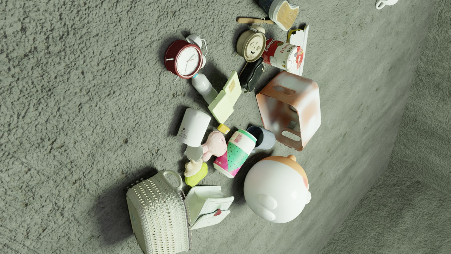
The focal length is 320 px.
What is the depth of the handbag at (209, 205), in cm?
114.0
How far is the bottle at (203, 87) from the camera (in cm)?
93.4
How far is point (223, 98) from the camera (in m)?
0.977
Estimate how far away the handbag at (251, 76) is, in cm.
107.0
